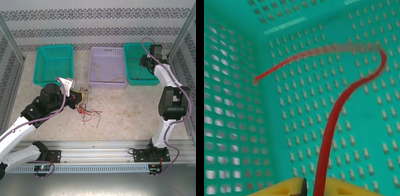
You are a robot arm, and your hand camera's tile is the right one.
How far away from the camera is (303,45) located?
0.300m

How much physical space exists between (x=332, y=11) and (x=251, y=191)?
20.8 centimetres

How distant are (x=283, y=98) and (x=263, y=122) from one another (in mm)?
35

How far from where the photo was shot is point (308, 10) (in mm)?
301

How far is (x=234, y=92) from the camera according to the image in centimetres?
24.9

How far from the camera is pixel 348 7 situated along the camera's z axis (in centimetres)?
29.5

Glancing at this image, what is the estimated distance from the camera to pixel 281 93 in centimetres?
29.0

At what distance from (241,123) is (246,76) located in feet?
0.186

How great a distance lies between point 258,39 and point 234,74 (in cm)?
7.2

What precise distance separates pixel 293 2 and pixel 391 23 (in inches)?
4.32

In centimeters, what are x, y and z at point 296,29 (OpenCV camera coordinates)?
(-0.6, -8.2, 30.8)

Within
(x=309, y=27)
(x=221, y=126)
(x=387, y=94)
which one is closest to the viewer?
(x=221, y=126)

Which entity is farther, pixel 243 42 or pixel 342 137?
pixel 243 42

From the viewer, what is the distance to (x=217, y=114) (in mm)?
219

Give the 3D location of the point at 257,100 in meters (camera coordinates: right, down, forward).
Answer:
(-0.046, 0.002, 0.277)

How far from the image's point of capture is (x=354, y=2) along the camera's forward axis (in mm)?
293

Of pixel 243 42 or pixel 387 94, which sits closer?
pixel 387 94

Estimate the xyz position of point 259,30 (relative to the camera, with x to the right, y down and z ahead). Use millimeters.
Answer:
(-50, -80, 311)

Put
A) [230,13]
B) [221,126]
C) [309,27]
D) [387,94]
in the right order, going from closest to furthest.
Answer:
1. [221,126]
2. [387,94]
3. [230,13]
4. [309,27]

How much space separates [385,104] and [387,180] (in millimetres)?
70

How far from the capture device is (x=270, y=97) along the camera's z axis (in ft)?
0.954

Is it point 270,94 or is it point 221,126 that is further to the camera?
point 270,94

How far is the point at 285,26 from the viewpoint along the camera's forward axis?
31.1cm
